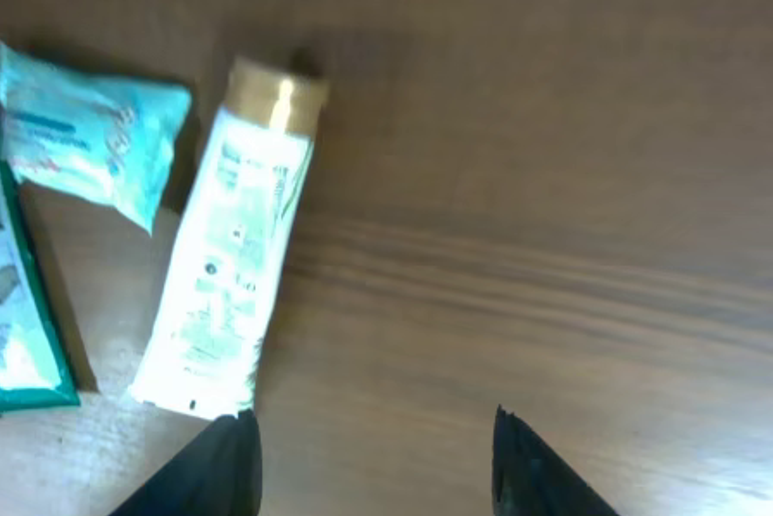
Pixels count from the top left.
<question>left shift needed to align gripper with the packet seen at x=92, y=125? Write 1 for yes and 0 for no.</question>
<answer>1</answer>
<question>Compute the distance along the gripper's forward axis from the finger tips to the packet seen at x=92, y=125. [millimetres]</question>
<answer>237 mm</answer>
